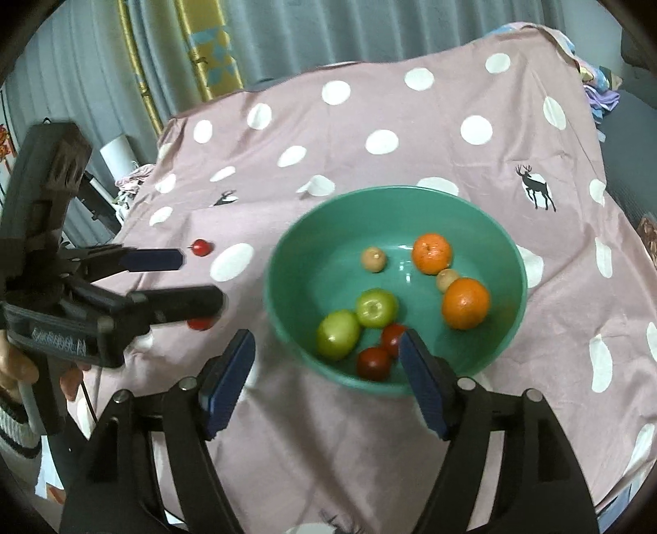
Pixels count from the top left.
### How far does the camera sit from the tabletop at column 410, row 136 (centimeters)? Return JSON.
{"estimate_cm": 44.9}

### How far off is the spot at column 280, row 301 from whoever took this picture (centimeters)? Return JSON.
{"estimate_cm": 19.6}

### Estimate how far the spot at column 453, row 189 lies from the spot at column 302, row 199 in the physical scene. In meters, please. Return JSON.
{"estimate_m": 0.238}

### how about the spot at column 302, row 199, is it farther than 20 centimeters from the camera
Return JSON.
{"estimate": true}

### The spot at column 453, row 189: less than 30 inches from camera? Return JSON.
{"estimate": true}

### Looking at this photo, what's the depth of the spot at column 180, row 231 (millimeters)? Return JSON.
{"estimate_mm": 393}

